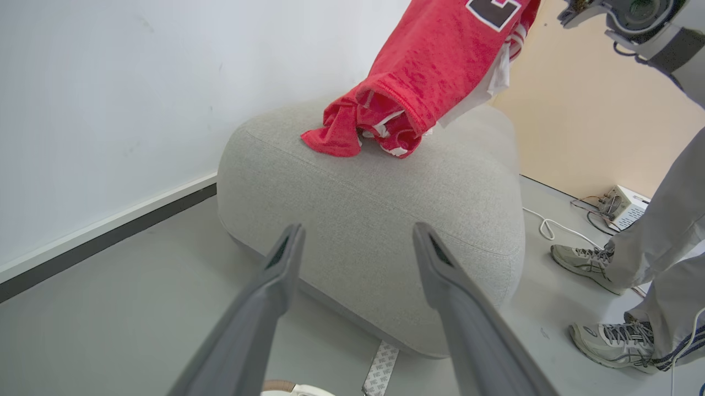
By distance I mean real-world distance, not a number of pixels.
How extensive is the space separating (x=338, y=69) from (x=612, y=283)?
1.244 meters

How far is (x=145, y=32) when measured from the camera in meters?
0.449

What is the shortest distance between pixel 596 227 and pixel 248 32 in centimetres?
163.8

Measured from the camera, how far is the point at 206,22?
535mm

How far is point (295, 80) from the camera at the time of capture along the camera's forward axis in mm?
874

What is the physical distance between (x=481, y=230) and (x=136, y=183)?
687mm

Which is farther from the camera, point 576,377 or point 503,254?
point 576,377

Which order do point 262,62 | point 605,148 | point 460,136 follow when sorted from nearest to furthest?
point 460,136, point 262,62, point 605,148

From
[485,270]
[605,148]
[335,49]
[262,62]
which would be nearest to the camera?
[485,270]

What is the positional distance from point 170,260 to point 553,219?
147.3cm

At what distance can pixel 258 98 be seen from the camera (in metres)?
0.768

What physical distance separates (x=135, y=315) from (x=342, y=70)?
106.2 centimetres

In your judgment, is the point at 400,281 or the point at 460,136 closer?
the point at 400,281

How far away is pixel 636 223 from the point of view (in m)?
0.770

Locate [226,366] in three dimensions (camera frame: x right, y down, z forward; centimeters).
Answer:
(-2.7, 3.4, 5.7)

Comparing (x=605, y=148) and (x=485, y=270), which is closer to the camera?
(x=485, y=270)

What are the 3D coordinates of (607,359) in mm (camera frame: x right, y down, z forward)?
(643, 376, 636)

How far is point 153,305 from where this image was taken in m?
0.505

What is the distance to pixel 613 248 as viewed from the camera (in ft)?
2.733

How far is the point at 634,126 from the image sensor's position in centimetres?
117.3

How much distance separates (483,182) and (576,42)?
124.0 centimetres

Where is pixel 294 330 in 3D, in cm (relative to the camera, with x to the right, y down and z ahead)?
(-12.0, 24.5, 54.6)

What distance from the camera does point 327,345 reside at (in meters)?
0.539
